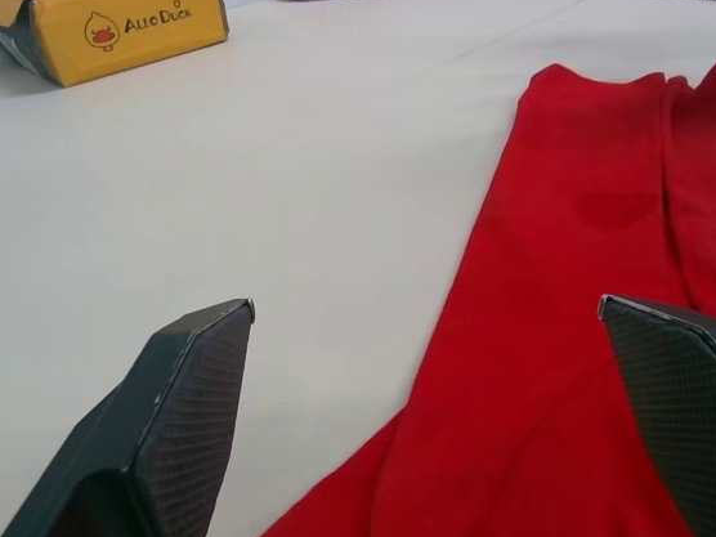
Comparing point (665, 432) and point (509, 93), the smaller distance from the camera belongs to point (665, 432).
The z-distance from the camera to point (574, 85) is 37.9 cm.
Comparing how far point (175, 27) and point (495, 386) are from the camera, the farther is point (175, 27).
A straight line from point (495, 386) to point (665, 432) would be 8.9 cm long.
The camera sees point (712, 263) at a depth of 20.6 cm.
